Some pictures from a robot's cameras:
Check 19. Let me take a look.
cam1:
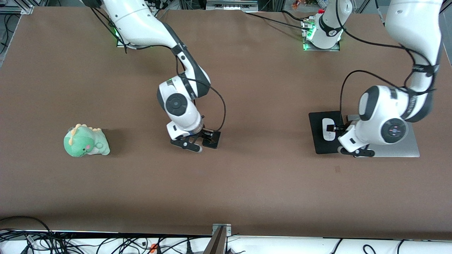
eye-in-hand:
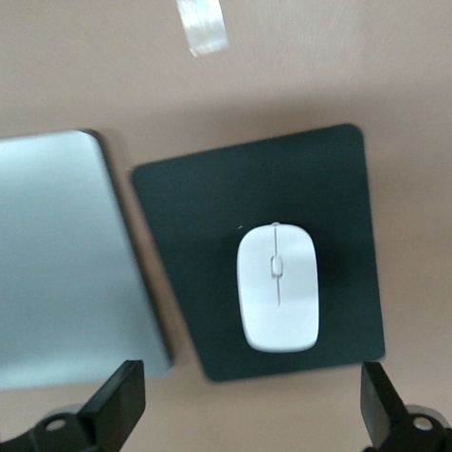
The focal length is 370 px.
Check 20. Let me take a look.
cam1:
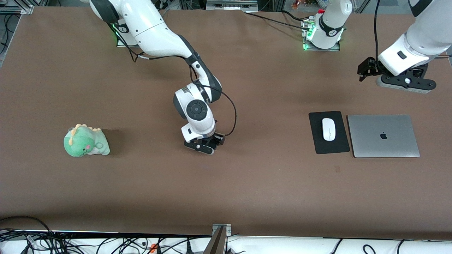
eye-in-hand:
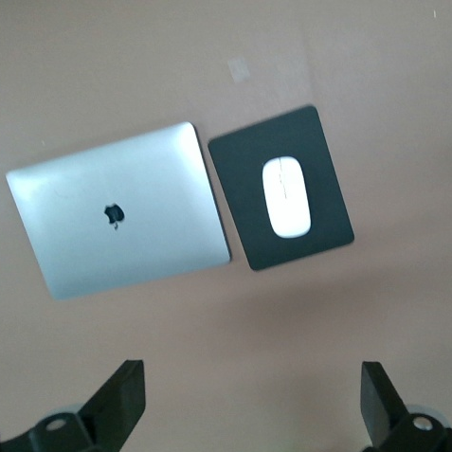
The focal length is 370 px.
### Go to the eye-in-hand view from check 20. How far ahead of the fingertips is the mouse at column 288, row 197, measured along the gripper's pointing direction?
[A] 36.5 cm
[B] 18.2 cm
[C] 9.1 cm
A

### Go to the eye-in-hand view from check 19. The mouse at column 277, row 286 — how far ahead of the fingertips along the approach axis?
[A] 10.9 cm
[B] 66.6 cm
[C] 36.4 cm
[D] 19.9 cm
A

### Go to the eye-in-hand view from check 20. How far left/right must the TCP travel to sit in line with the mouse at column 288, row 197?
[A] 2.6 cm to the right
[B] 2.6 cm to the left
A

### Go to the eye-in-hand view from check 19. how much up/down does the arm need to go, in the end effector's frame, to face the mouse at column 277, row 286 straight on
1.2 cm up

